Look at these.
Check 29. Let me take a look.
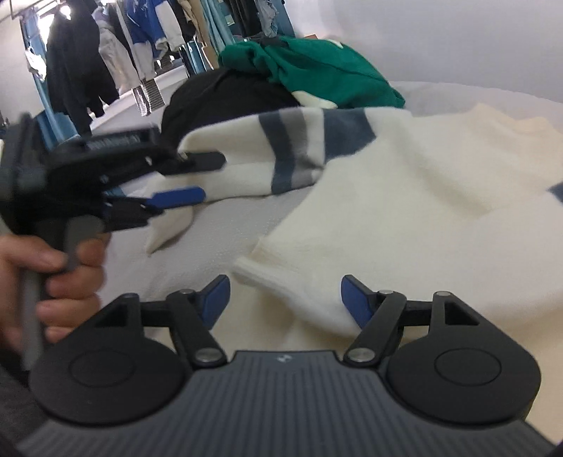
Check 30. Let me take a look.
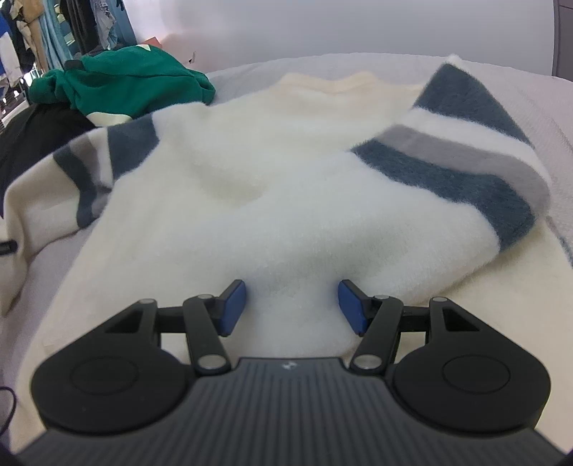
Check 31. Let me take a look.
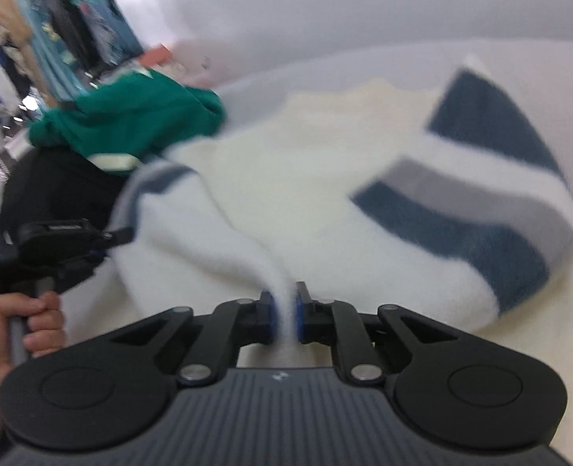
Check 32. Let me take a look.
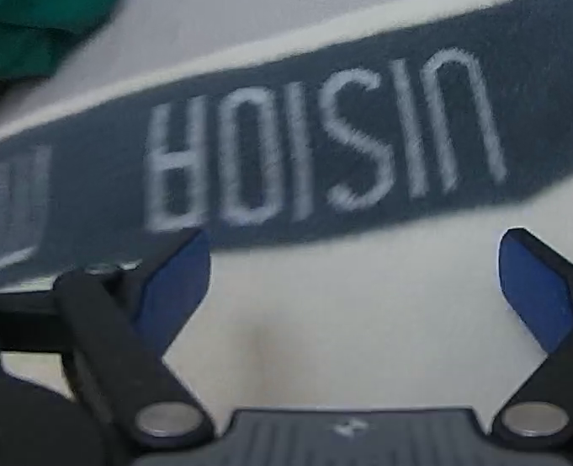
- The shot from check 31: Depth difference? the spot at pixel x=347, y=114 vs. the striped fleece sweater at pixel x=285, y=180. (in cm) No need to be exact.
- 5 cm
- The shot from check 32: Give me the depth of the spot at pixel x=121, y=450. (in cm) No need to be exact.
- 6 cm
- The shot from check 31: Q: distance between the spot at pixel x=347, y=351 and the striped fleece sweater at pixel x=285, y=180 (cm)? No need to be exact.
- 23 cm
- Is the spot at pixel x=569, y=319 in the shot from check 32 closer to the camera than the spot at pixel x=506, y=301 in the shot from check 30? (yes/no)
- Yes
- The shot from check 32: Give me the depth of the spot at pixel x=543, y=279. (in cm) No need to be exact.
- 11 cm
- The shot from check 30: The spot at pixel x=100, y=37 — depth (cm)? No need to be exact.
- 101 cm
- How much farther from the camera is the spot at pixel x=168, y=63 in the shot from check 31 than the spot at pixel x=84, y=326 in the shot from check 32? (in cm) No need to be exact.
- 156 cm
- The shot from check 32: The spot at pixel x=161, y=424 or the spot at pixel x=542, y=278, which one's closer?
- The spot at pixel x=161, y=424
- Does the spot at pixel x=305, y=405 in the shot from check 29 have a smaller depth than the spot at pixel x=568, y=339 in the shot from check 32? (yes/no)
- Yes
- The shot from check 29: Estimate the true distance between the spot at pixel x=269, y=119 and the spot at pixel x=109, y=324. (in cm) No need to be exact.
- 29 cm
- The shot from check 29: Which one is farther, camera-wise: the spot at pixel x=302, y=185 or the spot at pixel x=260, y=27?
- The spot at pixel x=260, y=27
